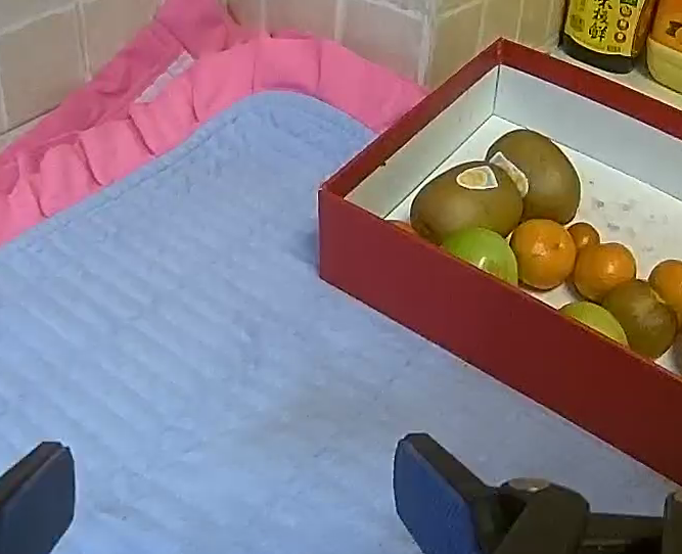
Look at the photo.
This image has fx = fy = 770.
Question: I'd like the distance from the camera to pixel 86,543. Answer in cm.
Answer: The camera is 30.0 centimeters from pixel 86,543.

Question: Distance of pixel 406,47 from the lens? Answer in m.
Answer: I'd say 0.531 meters.

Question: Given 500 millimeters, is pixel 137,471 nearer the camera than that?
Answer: Yes.

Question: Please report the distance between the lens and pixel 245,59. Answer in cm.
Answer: 55.3 centimeters.

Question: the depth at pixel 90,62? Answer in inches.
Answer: That's 20.4 inches.

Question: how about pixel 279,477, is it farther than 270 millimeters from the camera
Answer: Yes.

